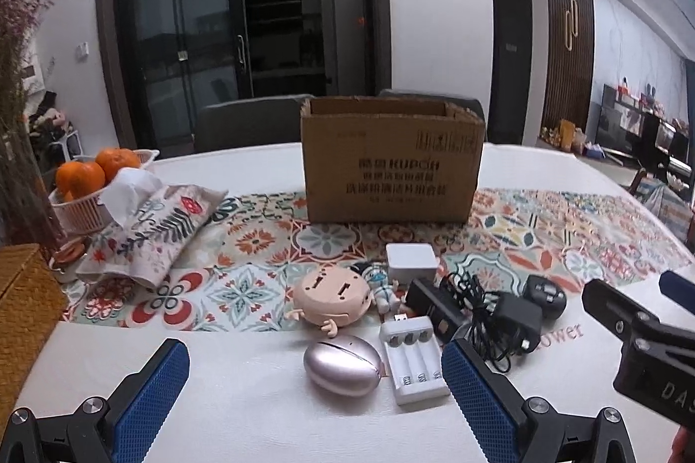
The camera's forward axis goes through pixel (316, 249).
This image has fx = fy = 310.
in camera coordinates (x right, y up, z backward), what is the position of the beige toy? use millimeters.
[14, -36, -259]

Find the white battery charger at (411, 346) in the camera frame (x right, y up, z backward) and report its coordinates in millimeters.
[83, -79, -246]

